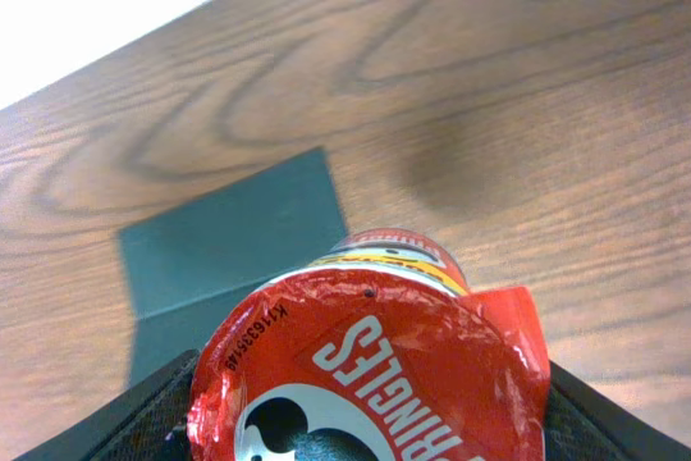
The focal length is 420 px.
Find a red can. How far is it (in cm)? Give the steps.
Pixel: (371, 364)
Endpoints: (207, 345), (544, 344)
Span in the image = sqrt((544 - 207)^2 + (345 - 344)^2) = 337 px
Physical span ≈ 6.3 cm
Depth = focal length * physical span / span in the image = 420 * 6.3 / 337 = 7.9 cm
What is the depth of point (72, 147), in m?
0.371
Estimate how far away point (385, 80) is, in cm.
28.2
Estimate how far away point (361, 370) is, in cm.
7.8
